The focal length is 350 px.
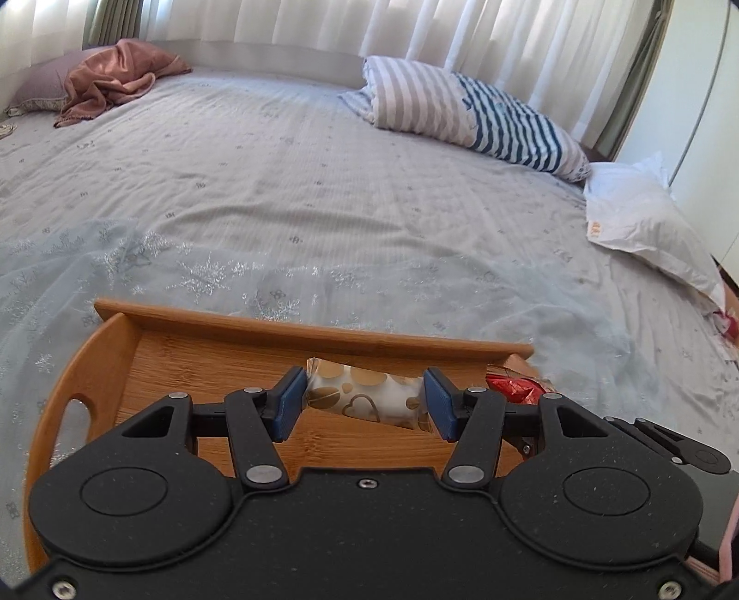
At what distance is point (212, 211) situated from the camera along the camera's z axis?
13.72 inches

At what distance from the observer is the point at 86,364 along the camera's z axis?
15.5 centimetres

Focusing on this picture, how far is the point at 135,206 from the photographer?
1.072 ft

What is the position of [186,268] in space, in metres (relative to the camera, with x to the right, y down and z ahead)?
(-0.164, -0.020, 0.280)

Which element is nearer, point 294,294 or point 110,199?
point 294,294

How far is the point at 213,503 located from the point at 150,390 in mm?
178

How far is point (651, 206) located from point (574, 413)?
959mm

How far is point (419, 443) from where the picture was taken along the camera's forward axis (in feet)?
0.700

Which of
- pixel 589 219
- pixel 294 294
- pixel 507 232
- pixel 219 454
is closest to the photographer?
pixel 219 454

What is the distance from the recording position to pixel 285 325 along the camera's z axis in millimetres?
238

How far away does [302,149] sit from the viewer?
1.879 feet

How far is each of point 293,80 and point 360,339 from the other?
48.34 inches

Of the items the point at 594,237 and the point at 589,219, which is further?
the point at 589,219

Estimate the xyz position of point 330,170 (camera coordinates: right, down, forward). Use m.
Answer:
(-0.061, -0.193, 0.529)

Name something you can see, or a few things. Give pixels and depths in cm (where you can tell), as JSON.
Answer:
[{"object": "striped pillow", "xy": [467, 115], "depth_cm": 89.0}, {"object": "pink cloth", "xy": [111, 82], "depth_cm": 55.5}, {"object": "grey bedspread", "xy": [324, 184], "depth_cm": 48.3}, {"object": "red bag", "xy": [513, 388]}, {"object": "wooden tray", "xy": [324, 336], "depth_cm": 24.1}, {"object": "white pillow", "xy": [647, 225], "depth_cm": 63.3}]

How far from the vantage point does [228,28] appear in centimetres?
97.6

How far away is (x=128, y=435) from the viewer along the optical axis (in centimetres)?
6.7

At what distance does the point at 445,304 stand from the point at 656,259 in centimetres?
72.2
